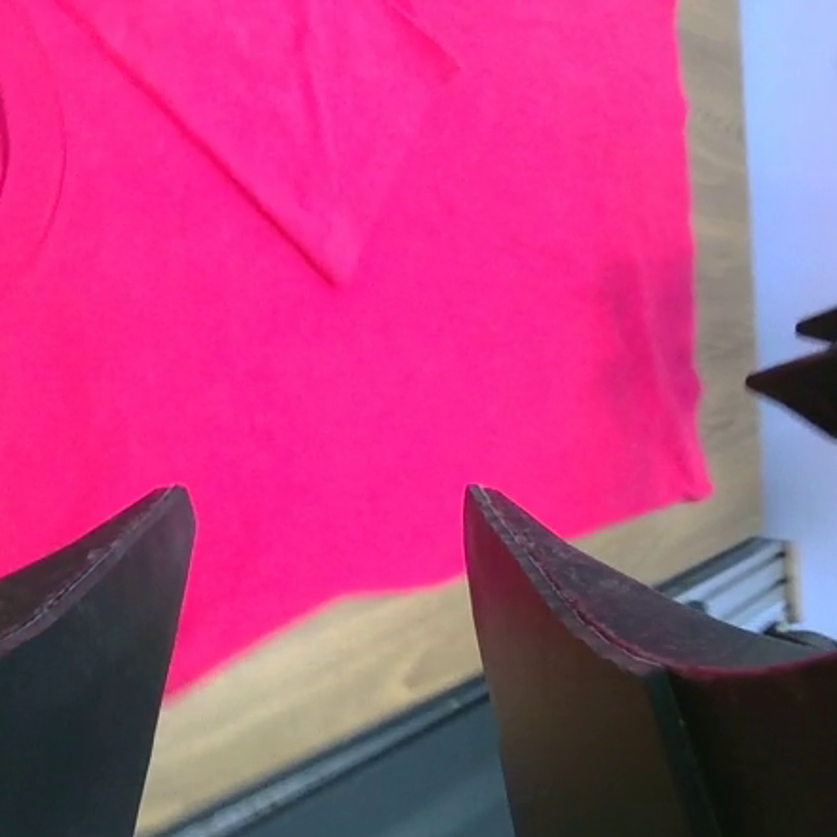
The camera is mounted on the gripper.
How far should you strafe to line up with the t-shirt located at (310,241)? The sideways correction needed to align the end effector with the t-shirt located at (310,241) is 1.6 cm left.
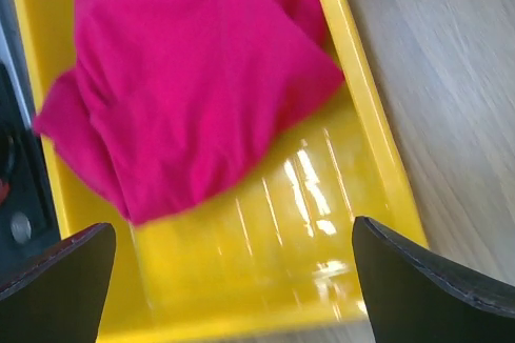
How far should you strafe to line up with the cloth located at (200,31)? The sideways correction needed to align the end effector with the cloth located at (200,31) is 2.5 cm left.
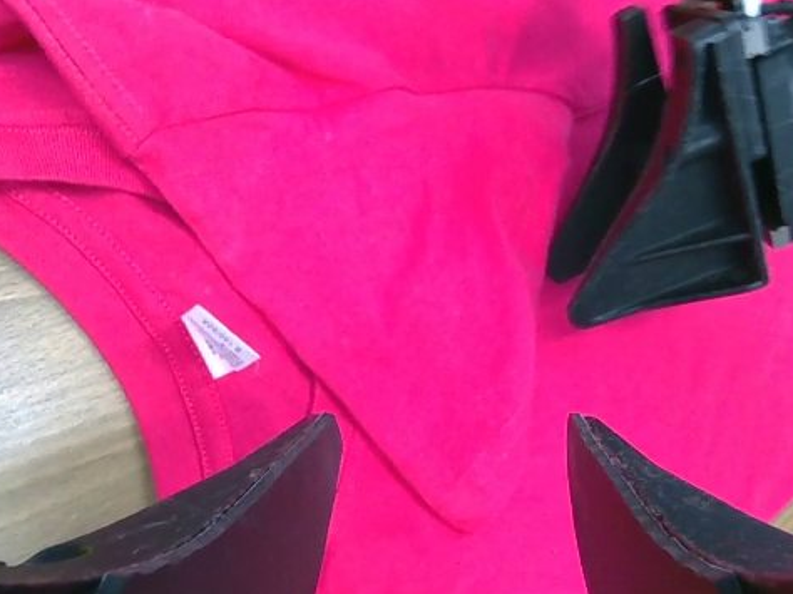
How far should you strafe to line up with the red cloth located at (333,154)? The sideways correction needed to align the end effector with the red cloth located at (333,154) is 5.2 cm left.
